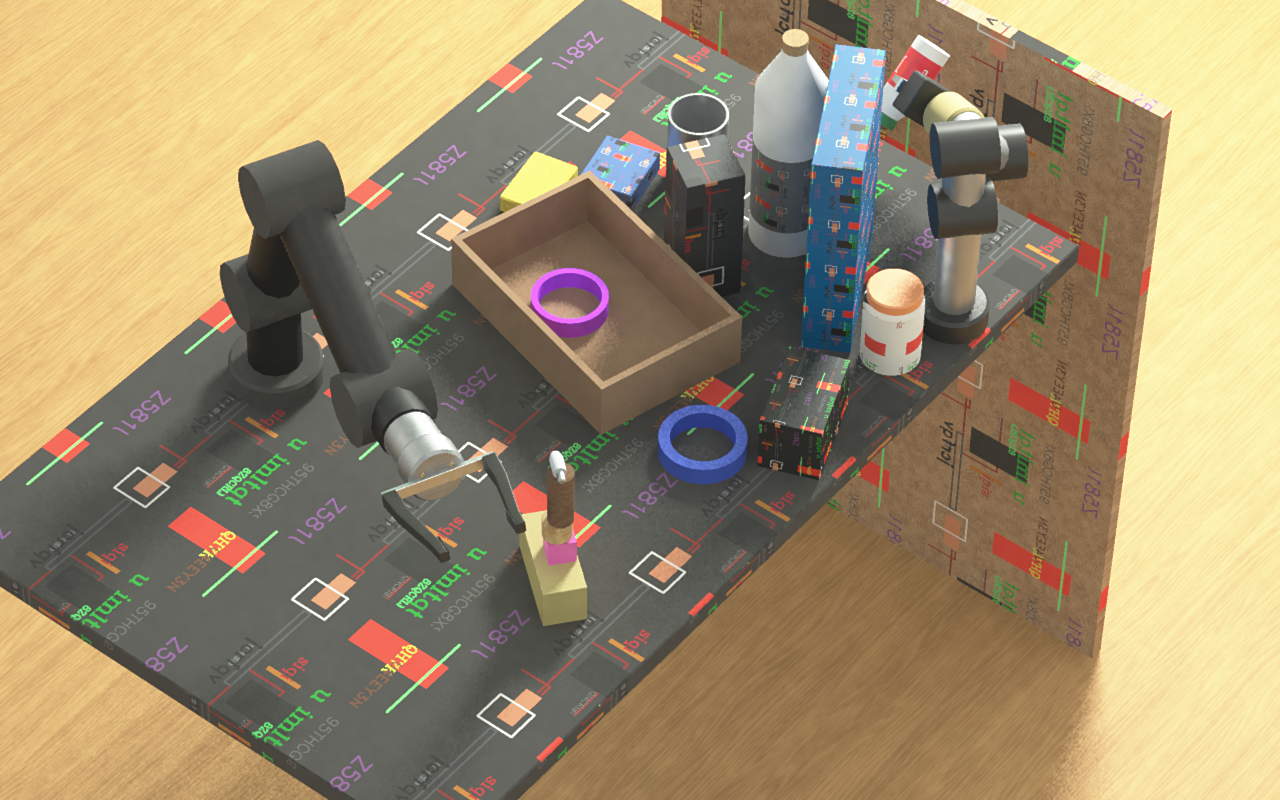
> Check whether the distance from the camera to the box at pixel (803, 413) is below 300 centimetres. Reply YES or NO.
NO
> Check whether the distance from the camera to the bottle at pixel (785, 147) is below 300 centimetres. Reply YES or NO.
NO
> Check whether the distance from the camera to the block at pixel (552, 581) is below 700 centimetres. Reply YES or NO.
YES
